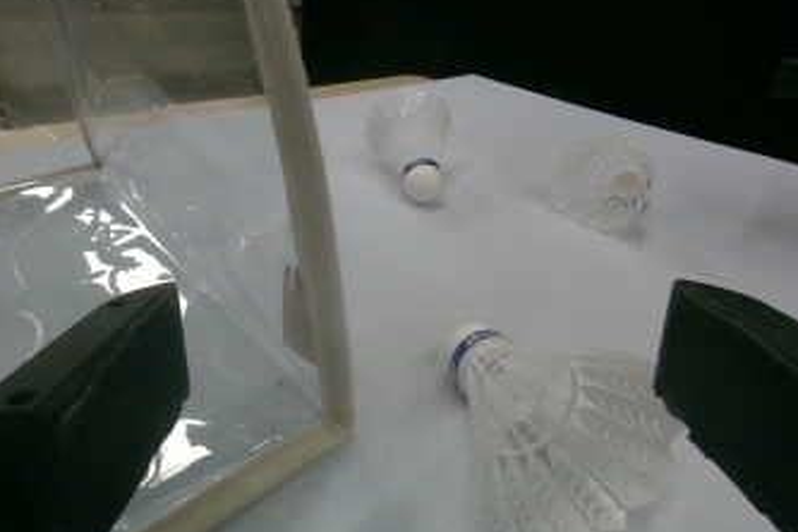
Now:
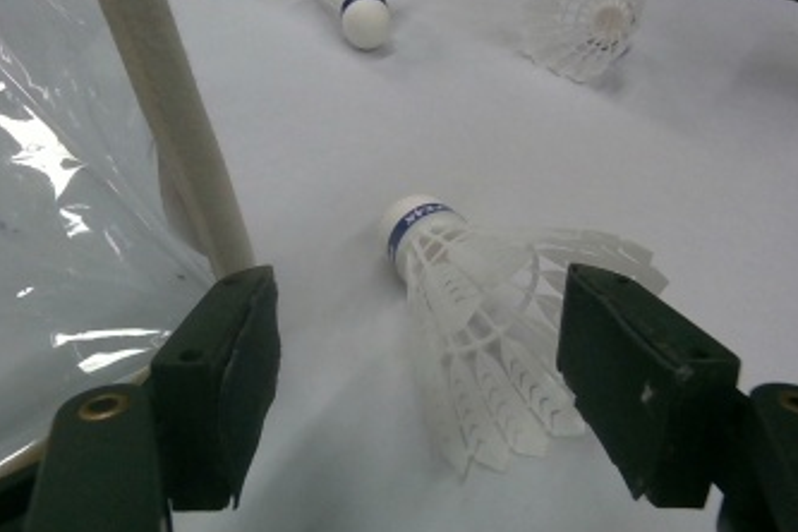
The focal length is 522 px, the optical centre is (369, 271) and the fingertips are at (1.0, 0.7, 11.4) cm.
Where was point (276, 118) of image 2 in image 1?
[352, 258]
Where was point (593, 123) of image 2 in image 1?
[619, 267]
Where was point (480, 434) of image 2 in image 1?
[534, 525]
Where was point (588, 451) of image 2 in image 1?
out of view
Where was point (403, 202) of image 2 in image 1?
[462, 328]
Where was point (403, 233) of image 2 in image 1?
[464, 353]
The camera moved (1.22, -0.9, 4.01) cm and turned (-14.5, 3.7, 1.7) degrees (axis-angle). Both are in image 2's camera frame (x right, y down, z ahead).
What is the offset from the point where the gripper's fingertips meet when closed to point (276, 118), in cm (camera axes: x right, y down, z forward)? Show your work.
Match in image 1: (352, 258)
Lens distortion: small
With the camera's turn undone = (352, 258) rotated by (14.5, -3.7, -1.7) degrees = (314, 123)
Disparity in x = 314 − 276 = 38 px
Pixels from centre = 314 − 369 = -55 px
Depth = (focal length × move right − pixels from centre × move ahead) / disparity = (522 × 1.22 − (-55) × 4.01) / 38 = (636.84 − (-220.55)) / 38 = 857.39 / 38 = 22.6 cm
Right of the camera = (x − centre x) × depth / focal length = (276 − 369) × 22.6 / 522 = -4.0 cm
Down from the camera = (y − centre y) × depth / focal length = (118 − 271) × 22.6 / 522 = -6.6 cm
From the fingertips = (right, down, depth) − fingertips = (-4.0, -6.6, 22.6) − (1.0, 0.7, 11.4) = (-5.0, -7.3, 11.2) cm
Between the fingers? no
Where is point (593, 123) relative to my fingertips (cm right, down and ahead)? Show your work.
Match in image 1: (619, 267)
Lens distortion: small
With the camera's turn undone = (619, 267) rotated by (14.5, -3.7, -1.7) degrees = (585, 127)
Disparity in x = 585 − 593 = -8 px, too small to triangulate
Depth ≈ 25.8 cm
Right of the camera = (x − centre x) × depth / focal length = (593 − 369) × 25.8 / 522 = 11.1 cm
Down from the camera = (y − centre y) × depth / focal length = (123 − 271) × 25.8 / 522 = -7.3 cm
From the fingertips = (right, down, depth) − fingertips = (11.1, -7.3, 25.8) − (1.0, 0.7, 11.4) = (10.1, -8.0, 14.4) cm
Between the fingers? no
